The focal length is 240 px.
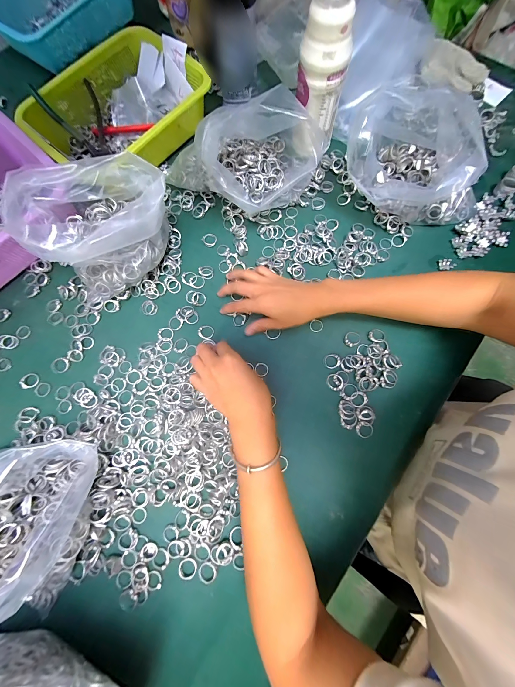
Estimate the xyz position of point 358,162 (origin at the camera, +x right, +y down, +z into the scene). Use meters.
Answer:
(0.170, -0.304, 0.396)

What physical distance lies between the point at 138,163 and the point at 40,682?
524 millimetres

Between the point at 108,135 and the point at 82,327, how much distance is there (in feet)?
1.11

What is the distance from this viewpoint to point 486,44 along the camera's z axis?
867 mm

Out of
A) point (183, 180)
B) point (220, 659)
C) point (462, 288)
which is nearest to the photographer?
point (462, 288)

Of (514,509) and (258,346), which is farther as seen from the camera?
(258,346)

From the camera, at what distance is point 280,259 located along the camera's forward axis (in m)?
0.38

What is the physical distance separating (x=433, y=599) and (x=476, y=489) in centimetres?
8.7

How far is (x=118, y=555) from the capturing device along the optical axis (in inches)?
12.35

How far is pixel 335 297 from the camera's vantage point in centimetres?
30.2

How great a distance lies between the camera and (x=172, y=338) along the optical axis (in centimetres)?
36.8

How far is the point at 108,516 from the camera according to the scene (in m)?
0.32

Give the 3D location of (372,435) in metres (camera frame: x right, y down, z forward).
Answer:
(0.156, 0.123, 0.329)

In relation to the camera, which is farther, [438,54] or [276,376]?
[438,54]

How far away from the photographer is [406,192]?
0.32 meters

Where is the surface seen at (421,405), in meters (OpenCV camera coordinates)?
(0.228, 0.084, 0.333)

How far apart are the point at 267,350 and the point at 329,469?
182 millimetres

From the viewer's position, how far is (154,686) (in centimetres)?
28.0

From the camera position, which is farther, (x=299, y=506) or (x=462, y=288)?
(x=299, y=506)

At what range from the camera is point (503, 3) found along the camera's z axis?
2.491 feet

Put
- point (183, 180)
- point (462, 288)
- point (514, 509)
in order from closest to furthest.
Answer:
point (514, 509), point (462, 288), point (183, 180)

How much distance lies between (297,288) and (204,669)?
1.532ft

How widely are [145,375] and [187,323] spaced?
9.6cm
